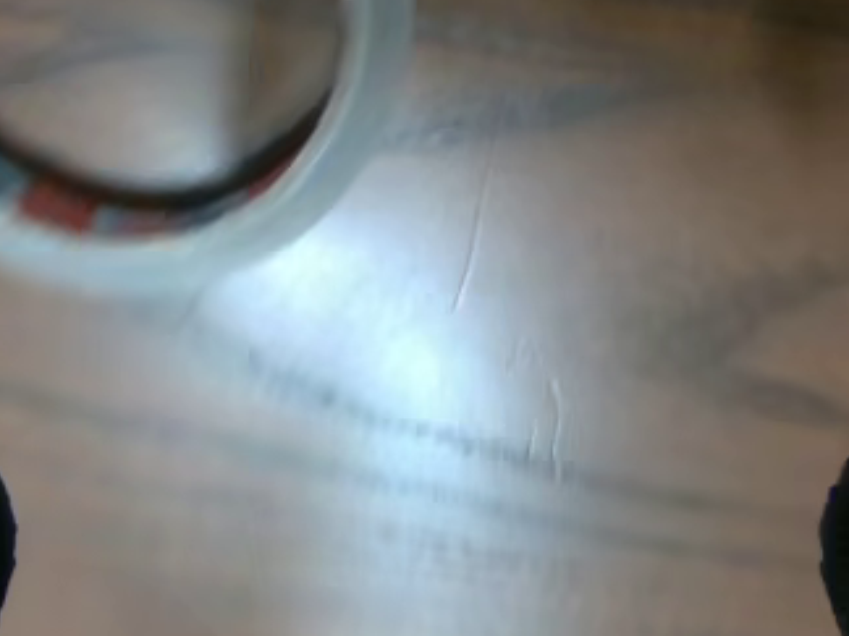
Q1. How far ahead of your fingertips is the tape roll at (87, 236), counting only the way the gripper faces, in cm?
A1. Ignoring sideways offset, the tape roll at (87, 236) is ahead of the fingertips along the tool axis by 6.2 centimeters.

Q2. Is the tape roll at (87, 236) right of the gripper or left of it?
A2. Relative to my fingers, the tape roll at (87, 236) is on my left.

